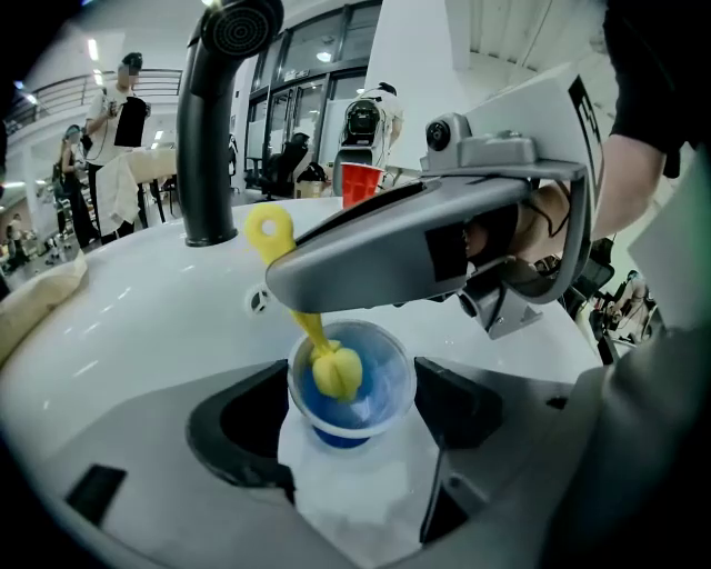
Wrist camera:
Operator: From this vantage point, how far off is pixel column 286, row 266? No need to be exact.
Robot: 3 in or so.
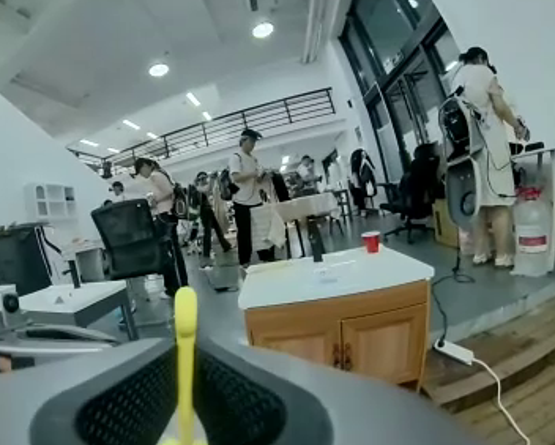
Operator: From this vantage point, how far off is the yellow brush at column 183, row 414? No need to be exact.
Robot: 4 in or so.
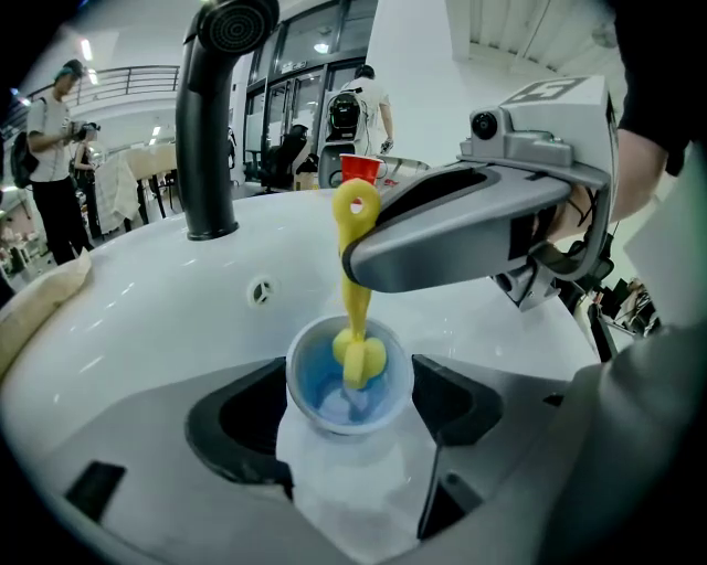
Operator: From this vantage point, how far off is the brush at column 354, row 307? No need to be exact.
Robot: 3 in or so.
